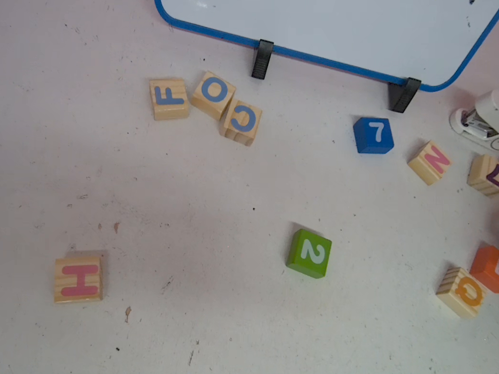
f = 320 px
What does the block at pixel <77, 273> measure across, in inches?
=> About 1.2 in.
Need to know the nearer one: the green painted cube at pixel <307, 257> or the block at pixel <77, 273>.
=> The block.
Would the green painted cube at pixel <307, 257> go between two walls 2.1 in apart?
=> Yep.
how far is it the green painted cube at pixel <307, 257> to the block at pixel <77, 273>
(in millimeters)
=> About 176 mm.
